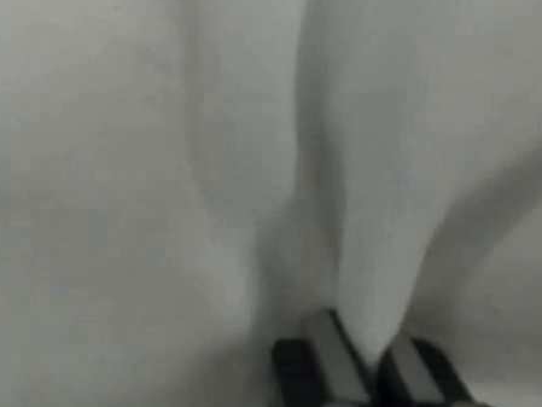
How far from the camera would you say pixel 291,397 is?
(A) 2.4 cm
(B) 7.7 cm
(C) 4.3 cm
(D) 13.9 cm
D
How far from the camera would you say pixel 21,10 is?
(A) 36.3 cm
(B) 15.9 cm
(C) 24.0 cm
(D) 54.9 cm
B
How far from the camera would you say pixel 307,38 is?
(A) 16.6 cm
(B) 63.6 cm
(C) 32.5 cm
A
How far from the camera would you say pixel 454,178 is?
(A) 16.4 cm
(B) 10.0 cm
A
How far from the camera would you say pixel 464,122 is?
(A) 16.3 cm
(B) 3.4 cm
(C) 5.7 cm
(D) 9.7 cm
A
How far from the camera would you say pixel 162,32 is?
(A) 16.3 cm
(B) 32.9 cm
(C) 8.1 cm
A
